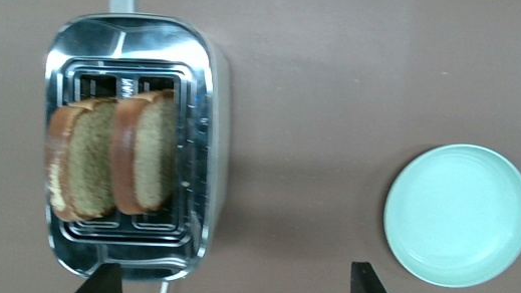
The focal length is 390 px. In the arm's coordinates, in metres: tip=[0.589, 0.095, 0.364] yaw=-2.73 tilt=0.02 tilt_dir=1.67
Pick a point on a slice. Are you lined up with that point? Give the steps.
Slice: at (76, 149)
Where the gripper would land: (257, 139)
Offset right in the image ≈ -0.143 m
Offset up in the image ≈ 0.027 m (as if seen from straight overhead; perspective puts the point's pixel below the landing spot)
Image right, in the arm's axes = (cos(yaw), sin(yaw)) = (cos(-2.73), sin(-2.73)) = (-0.916, -0.400)
Image up, in the arm's axes = (-sin(yaw), cos(yaw)) = (0.400, -0.916)
Move = offset right × image right + offset up × image up = -0.143 × (-0.916, -0.400) + 0.027 × (0.400, -0.916) = (0.142, 0.032) m
Target = tip + move = (0.589, 0.095) + (0.142, 0.032) = (0.731, 0.127) m
Distance to move = √(0.142² + 0.032²) = 0.146 m
Lined up (within 0.02 m)? 0.146 ≥ 0.02, so no
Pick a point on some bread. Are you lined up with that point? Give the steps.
Bread: at (144, 133)
Where the gripper would land: (257, 139)
Offset right in the image ≈ -0.089 m
Offset up in the image ≈ 0.038 m
Image right, in the arm's axes = (cos(yaw), sin(yaw)) = (cos(-2.73), sin(-2.73)) = (-0.916, -0.400)
Image up, in the arm's axes = (-sin(yaw), cos(yaw)) = (0.400, -0.916)
Move = offset right × image right + offset up × image up = -0.089 × (-0.916, -0.400) + 0.038 × (0.400, -0.916) = (0.097, 0.001) m
Target = tip + move = (0.589, 0.095) + (0.097, 0.001) = (0.686, 0.096) m
Distance to move = √(0.097² + 0.001²) = 0.097 m
Lined up (within 0.02 m)? 0.097 ≥ 0.02, so no
